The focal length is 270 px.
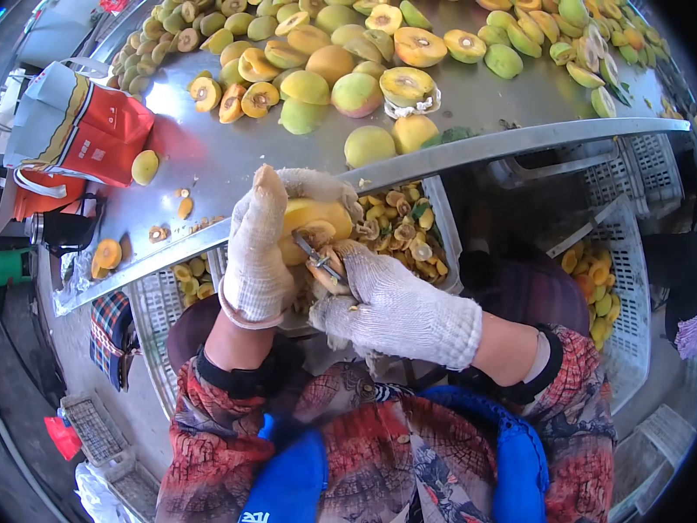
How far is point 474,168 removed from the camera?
57.8 cm

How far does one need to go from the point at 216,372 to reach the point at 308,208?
0.165m

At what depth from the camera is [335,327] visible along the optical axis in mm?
189

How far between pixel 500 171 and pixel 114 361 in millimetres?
1215

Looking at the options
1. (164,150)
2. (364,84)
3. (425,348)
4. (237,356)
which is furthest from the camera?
(164,150)

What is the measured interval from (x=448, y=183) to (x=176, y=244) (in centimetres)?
57.9

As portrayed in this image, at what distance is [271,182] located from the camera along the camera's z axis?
0.453 ft

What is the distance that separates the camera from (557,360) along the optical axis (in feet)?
0.529

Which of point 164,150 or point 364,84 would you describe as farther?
point 164,150

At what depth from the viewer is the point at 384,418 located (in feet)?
0.768

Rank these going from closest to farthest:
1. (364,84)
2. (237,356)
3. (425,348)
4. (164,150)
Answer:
1. (425,348)
2. (237,356)
3. (364,84)
4. (164,150)

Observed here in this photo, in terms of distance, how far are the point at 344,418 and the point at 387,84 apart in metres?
0.380

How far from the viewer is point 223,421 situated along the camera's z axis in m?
0.201

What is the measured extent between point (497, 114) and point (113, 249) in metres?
0.679

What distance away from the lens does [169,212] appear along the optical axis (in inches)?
14.51

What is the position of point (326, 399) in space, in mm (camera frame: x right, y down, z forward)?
(-28, 195, 343)

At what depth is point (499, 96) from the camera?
272 mm

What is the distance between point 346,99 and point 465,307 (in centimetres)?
25.8

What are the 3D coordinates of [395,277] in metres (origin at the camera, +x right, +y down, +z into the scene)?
(0.032, 0.011, 0.181)

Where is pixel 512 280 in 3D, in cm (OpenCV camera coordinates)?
(23.2, 2.7, 32.4)

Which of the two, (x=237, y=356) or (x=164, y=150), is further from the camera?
(x=164, y=150)

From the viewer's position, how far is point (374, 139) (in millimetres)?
279
